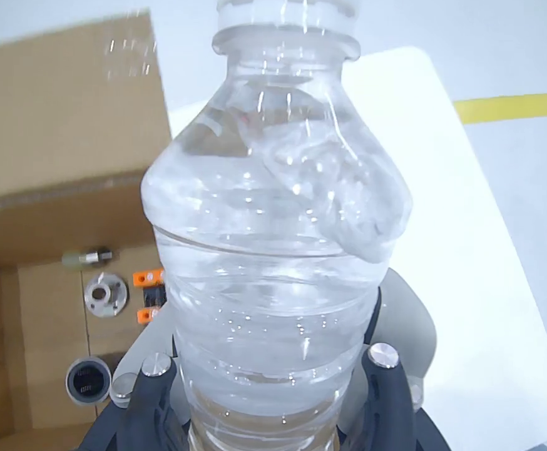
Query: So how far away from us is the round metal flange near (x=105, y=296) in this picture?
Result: 38.0 centimeters.
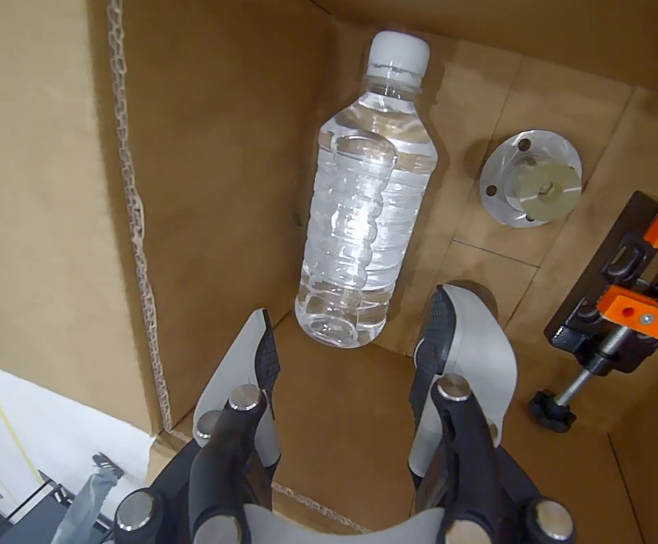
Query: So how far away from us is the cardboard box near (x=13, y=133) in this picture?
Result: 12.4 centimeters.
